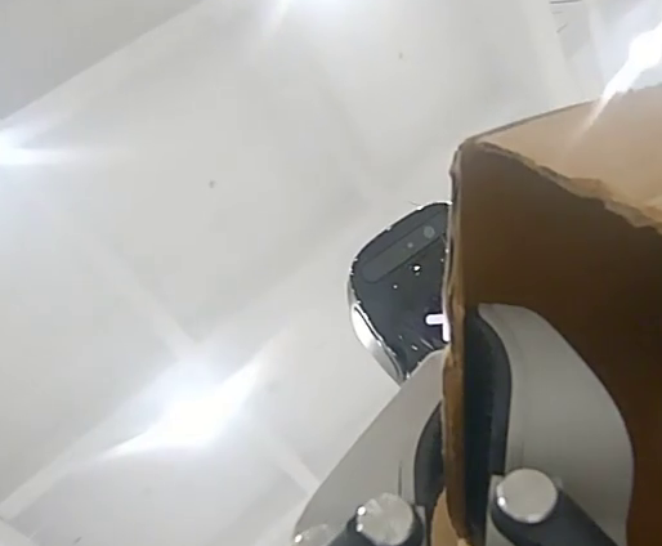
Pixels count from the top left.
depth of the spot at x=591, y=484
Answer:
84 mm
Guess how far the spot at x=362, y=274 is from the lens.
Answer:
586 mm
Estimate the distance that separates the spot at x=362, y=274 and the spot at x=323, y=545.
Answer:
507 mm
